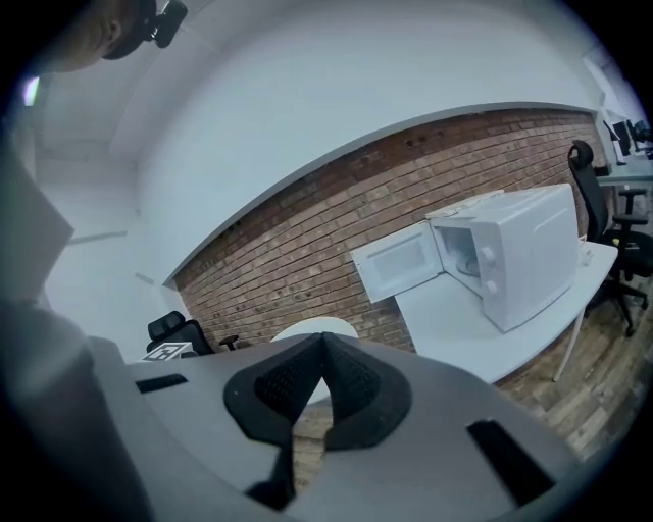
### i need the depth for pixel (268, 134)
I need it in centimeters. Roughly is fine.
About 62 cm.

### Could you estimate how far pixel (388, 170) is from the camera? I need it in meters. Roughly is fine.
About 0.67 m.

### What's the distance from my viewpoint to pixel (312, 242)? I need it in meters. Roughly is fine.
About 0.83 m.

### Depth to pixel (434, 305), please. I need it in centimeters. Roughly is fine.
About 45 cm.

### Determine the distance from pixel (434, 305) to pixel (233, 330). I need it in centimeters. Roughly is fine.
About 145 cm.

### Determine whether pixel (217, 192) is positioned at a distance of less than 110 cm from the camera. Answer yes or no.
Yes.

